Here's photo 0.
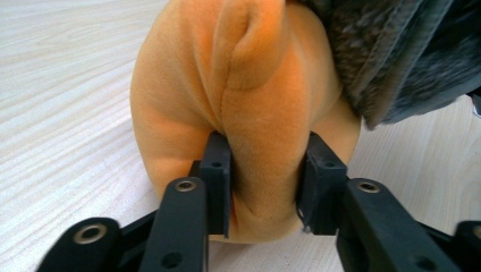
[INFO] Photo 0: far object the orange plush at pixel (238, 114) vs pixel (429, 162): pixel (429, 162)
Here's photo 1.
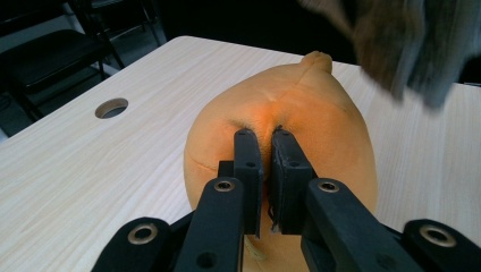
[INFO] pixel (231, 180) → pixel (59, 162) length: 0.314 m
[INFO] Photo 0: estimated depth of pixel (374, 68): 0.103 m
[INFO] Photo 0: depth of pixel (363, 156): 0.212 m
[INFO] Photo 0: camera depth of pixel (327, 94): 0.106 m
